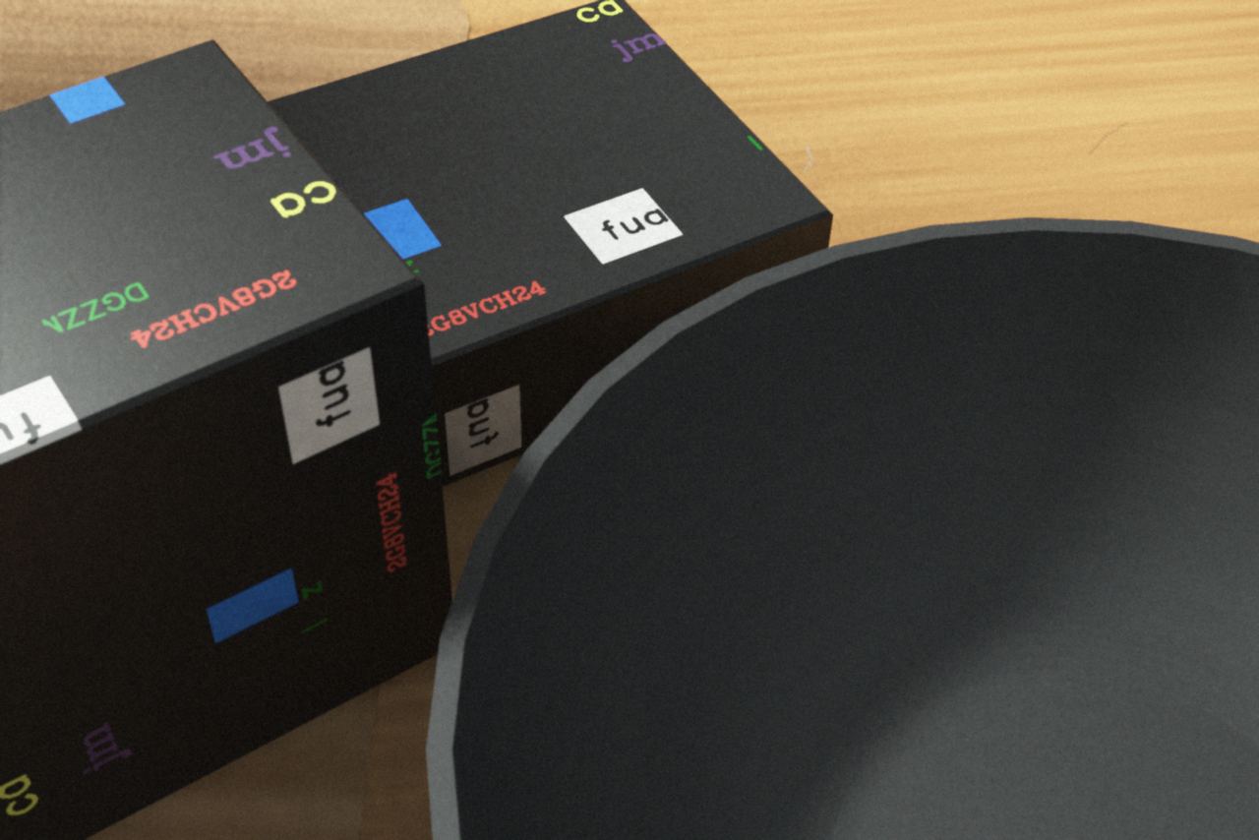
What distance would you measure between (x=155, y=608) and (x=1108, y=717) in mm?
139

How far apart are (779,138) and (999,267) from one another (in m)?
0.102

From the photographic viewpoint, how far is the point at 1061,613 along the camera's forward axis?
26.7 cm

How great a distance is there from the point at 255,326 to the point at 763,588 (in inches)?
3.59

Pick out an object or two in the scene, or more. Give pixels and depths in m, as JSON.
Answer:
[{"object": "box", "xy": [552, 206], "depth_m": 0.290}]

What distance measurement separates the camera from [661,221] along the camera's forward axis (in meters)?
0.288

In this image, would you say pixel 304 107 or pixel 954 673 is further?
pixel 304 107

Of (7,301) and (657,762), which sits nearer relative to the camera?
(7,301)

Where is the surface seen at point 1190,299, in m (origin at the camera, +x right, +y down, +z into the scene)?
(0.086, -0.018, 0.262)

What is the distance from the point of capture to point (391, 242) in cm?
28.2

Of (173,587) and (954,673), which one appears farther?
(954,673)

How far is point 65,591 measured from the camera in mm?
206

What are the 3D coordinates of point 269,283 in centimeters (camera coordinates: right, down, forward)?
(-4.4, -1.6, 20.6)

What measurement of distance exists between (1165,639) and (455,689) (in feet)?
0.396

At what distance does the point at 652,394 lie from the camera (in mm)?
241

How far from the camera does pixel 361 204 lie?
0.289m

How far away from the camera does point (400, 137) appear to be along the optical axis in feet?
0.988

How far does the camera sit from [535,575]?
0.224 m
